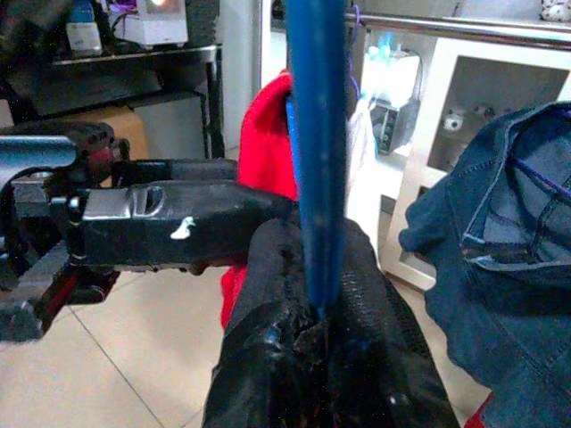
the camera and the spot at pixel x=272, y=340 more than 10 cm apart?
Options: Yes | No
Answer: No
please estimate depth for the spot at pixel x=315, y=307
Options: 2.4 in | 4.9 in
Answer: 2.4 in
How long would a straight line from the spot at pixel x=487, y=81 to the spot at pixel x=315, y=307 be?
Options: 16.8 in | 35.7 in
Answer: 35.7 in
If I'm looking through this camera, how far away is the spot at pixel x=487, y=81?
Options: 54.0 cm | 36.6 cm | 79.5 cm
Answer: 79.5 cm
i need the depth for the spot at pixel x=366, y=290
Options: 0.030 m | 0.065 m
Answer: 0.065 m
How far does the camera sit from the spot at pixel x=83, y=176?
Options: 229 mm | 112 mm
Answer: 112 mm
